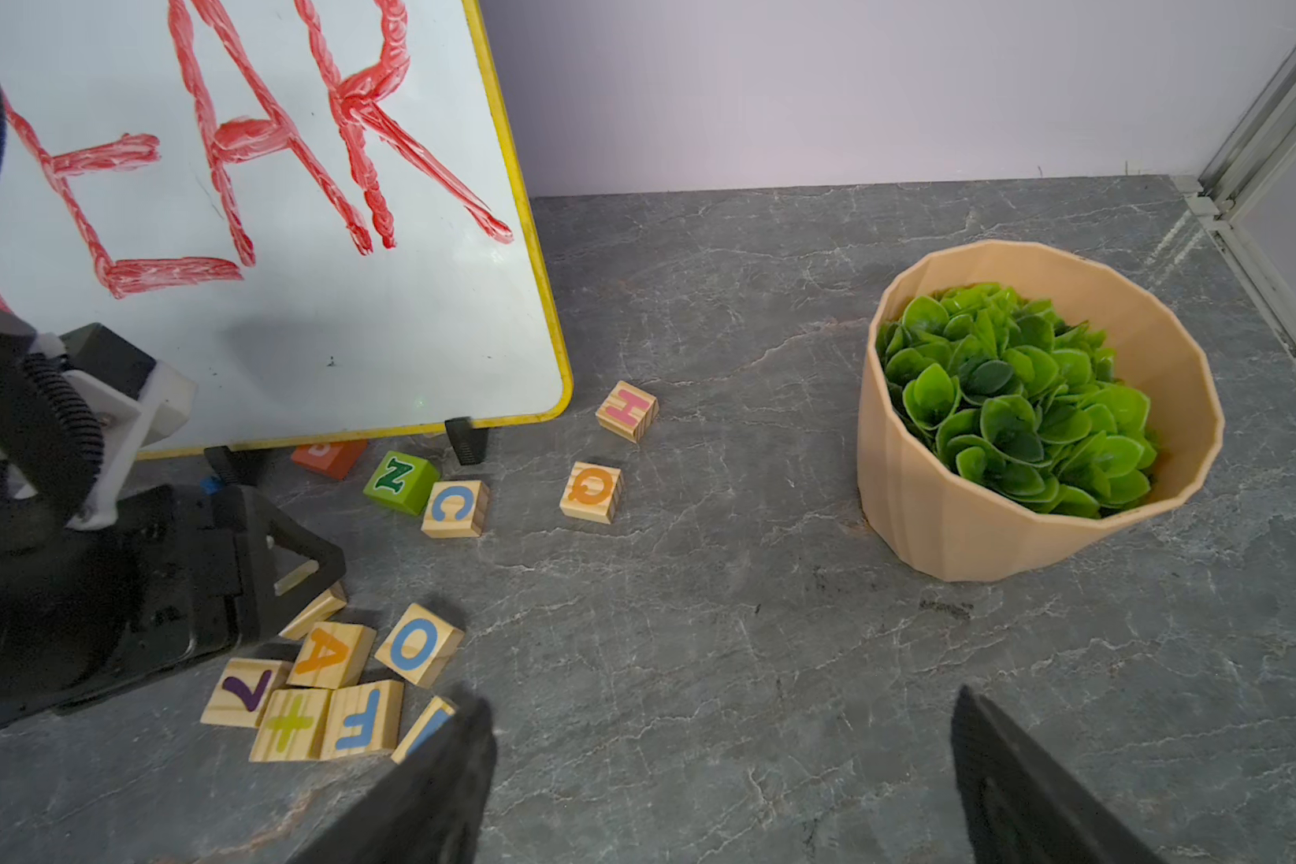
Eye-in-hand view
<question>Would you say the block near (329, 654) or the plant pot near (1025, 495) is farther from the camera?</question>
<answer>The block</answer>
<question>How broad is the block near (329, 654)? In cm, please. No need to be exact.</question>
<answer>3 cm</answer>
